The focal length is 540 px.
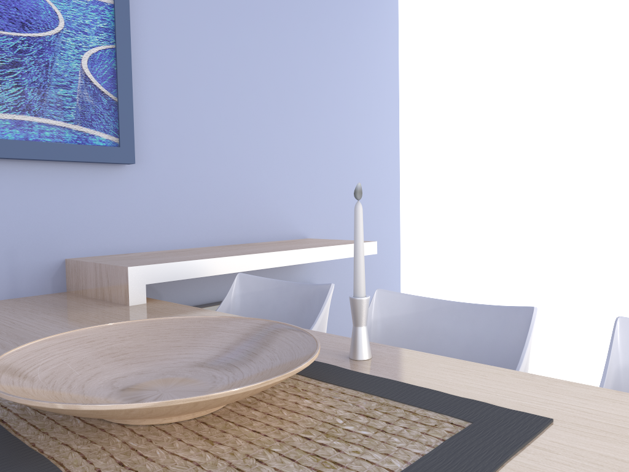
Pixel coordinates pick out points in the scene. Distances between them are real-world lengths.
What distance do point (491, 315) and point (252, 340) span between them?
2.01 feet

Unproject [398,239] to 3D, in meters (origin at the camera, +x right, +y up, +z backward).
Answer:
(0.56, -0.02, -3.59)

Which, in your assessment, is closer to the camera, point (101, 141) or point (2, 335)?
point (2, 335)

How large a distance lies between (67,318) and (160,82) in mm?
1141

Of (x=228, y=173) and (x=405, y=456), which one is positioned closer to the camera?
(x=405, y=456)

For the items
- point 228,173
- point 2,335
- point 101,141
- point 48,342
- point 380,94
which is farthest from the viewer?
point 380,94

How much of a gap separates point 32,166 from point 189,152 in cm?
66

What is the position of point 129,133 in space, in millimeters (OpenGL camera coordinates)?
(-712, 393, -2096)

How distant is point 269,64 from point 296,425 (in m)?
2.26

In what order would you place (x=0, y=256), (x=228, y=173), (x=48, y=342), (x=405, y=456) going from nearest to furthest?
(x=405, y=456) < (x=48, y=342) < (x=0, y=256) < (x=228, y=173)

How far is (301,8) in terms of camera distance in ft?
9.40

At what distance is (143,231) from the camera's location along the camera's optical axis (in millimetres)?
2231

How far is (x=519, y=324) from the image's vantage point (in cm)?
122

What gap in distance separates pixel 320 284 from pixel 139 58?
1245 mm

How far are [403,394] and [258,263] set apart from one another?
1.28 meters

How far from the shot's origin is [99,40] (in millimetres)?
2004

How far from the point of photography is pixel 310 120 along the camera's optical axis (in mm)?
2938

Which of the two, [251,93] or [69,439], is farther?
[251,93]

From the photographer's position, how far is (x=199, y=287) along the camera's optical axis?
2.44 meters

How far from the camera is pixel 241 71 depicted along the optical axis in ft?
8.48

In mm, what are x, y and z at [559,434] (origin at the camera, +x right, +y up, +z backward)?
(321, -260, -715)

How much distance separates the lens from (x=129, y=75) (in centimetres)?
209

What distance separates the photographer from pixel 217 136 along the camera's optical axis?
2.49 meters
